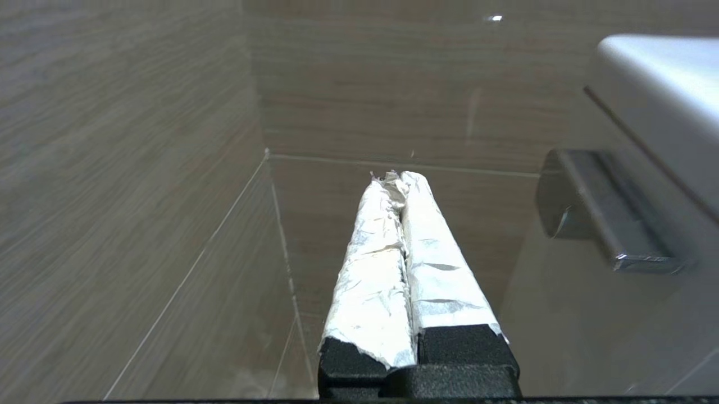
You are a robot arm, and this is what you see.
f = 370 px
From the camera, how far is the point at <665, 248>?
15.9 centimeters
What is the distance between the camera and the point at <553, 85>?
39.2 centimeters
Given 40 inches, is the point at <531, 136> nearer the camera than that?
yes
